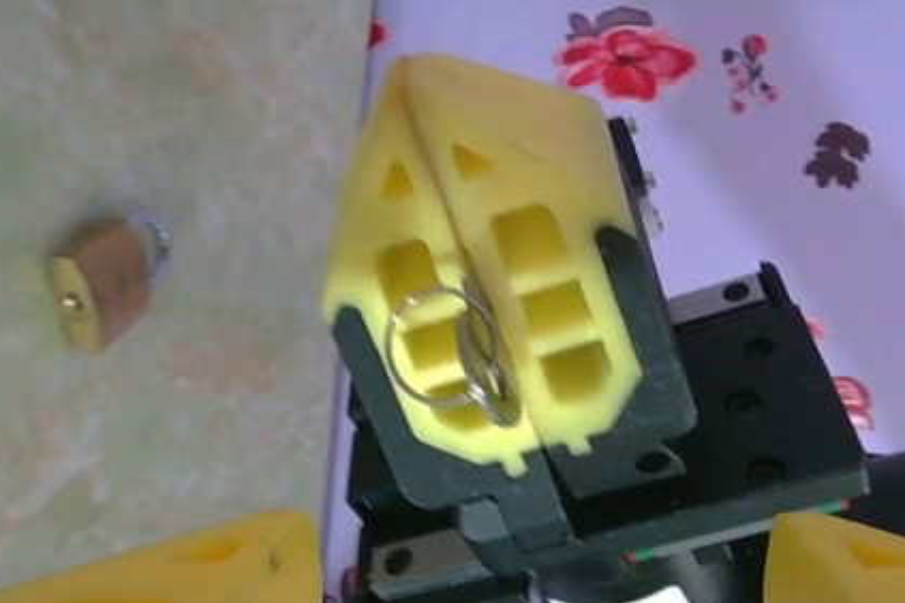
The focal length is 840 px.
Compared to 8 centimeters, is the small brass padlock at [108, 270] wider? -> no
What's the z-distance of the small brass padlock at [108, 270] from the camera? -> roughly 14.1 inches
